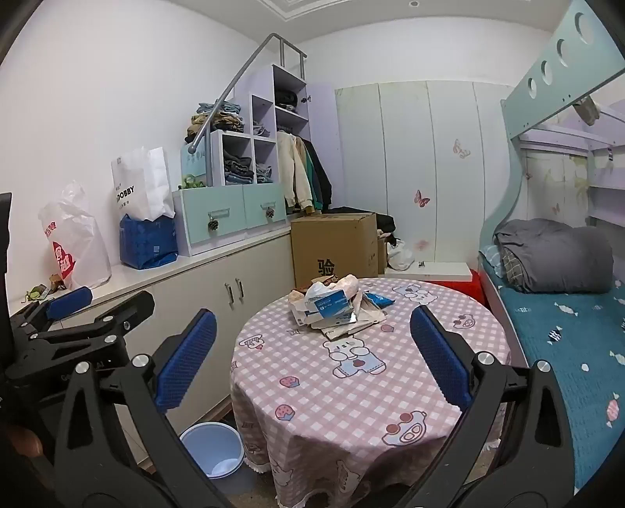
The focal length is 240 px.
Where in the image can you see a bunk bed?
[566, 313]

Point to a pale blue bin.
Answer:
(213,449)

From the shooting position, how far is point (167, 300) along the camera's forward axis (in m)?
0.75

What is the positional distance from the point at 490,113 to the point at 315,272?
1.80 metres

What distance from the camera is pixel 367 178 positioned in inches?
73.80

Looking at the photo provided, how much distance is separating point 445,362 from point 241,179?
130.9 cm

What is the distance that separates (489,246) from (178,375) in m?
1.96

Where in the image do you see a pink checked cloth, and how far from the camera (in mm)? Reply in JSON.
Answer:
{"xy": [332, 410], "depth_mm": 267}

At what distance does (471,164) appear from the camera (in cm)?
147.7

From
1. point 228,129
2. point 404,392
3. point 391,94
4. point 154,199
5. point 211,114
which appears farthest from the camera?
point 391,94

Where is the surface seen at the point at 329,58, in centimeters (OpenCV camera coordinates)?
(13.6, -167.6, 175.3)

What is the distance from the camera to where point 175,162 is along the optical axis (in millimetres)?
1206

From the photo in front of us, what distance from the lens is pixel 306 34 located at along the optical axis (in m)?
1.75

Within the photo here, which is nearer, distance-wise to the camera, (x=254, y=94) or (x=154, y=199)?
(x=154, y=199)

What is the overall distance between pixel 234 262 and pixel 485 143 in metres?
1.90

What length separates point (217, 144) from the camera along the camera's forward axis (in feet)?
3.55

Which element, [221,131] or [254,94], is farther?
[254,94]

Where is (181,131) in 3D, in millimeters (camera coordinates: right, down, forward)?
(-805, -664, 1194)

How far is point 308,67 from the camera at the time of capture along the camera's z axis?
6.085 feet

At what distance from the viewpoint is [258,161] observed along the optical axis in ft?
5.04
